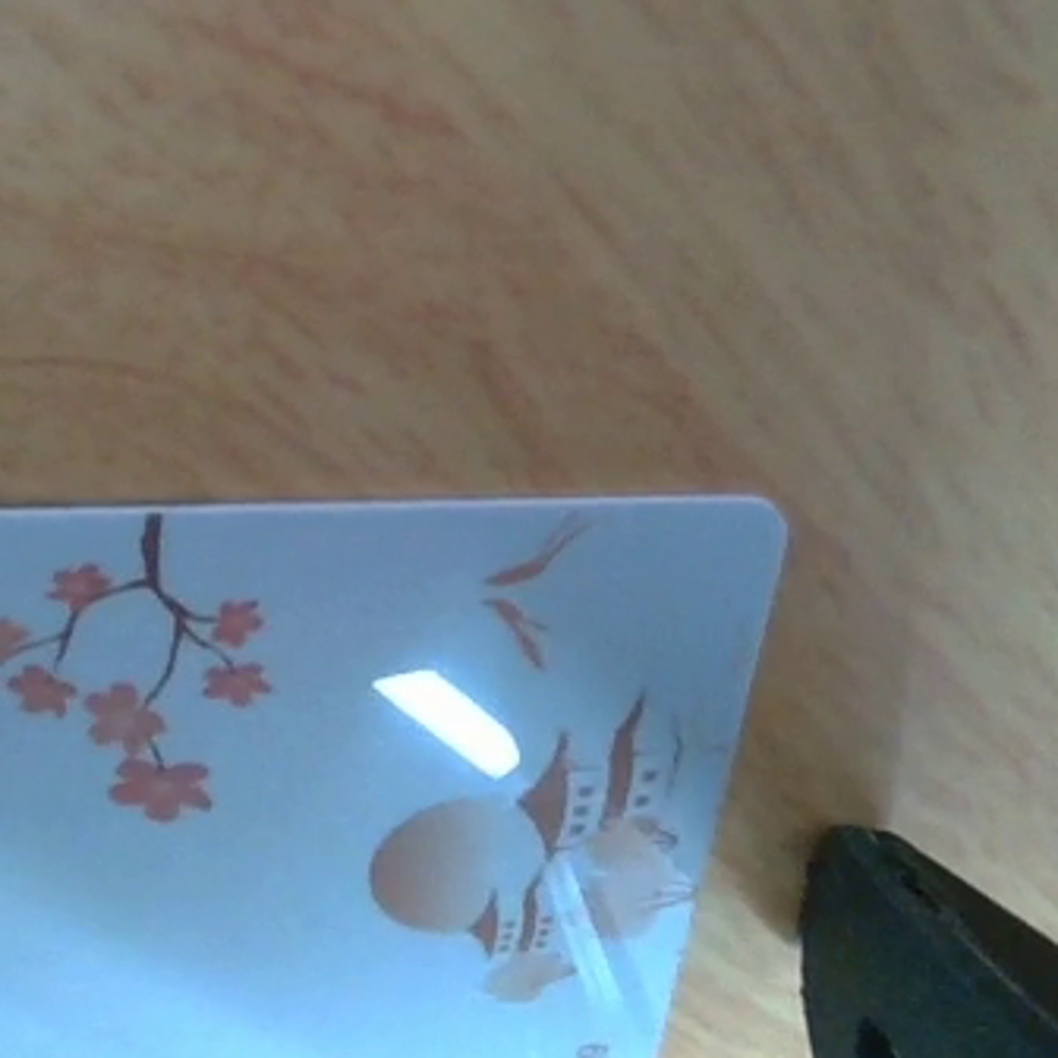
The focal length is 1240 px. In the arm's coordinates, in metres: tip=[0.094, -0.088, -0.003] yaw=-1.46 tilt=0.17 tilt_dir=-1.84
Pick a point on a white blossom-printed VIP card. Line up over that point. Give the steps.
White blossom-printed VIP card: at (322, 801)
Going straight down, the gripper lands at: (395, 899)
Gap right in the image ≈ -0.006 m
Gap up in the image ≈ 0.019 m
Image right, in the arm's axes = (cos(yaw), sin(yaw)) = (cos(-1.46), sin(-1.46)) = (0.111, -0.994)
Image up, in the arm's axes = (-sin(yaw), cos(yaw)) = (0.994, 0.111)
Move = gap right × image right + gap up × image up = -0.006 × (0.111, -0.994) + 0.019 × (0.994, 0.111) = (0.018, 0.008) m
Goal = tip + move = (0.094, -0.088) + (0.018, 0.008) = (0.112, -0.080) m
Distance to move = √(0.018² + 0.008²) = 0.01970 m
Already lined up (within 0.02 m)? 0.01970 < 0.02, so yes
